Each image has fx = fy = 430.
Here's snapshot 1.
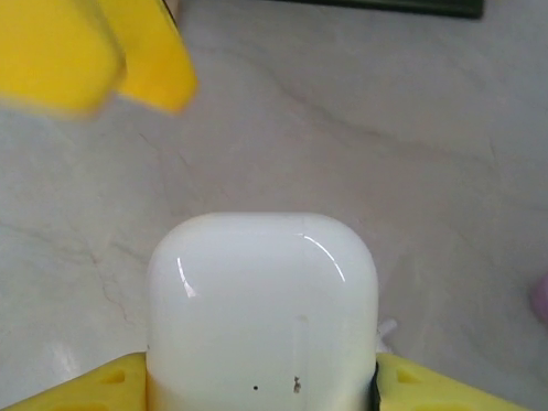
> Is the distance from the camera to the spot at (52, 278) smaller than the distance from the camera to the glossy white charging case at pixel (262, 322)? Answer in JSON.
{"result": false}
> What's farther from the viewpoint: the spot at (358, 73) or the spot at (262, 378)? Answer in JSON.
{"result": "spot at (358, 73)"}
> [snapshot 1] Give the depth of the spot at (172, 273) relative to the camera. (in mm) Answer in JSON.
{"result_mm": 75}
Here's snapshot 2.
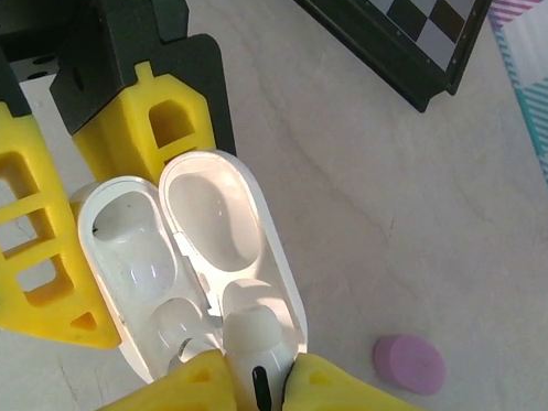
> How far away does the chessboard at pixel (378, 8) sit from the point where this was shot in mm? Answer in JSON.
{"result_mm": 407}
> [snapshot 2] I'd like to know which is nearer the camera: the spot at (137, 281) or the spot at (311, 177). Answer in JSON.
{"result": "spot at (137, 281)"}
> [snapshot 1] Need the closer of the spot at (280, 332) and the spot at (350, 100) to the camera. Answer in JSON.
{"result": "spot at (280, 332)"}
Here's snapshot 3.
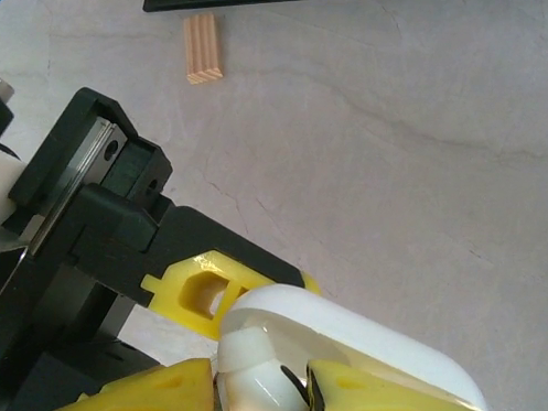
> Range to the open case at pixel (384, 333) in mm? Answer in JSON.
{"result_mm": 91}
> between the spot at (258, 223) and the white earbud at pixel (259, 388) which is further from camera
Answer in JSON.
{"result": "spot at (258, 223)"}
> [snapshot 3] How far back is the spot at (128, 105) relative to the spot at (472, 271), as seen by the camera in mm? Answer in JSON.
{"result_mm": 95}
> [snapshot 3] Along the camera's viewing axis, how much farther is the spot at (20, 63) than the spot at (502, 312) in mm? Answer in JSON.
{"result_mm": 148}
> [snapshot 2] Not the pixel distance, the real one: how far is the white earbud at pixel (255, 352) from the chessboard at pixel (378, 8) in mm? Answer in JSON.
{"result_mm": 399}
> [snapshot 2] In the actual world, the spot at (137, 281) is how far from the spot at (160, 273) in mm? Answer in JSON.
{"result_mm": 6}
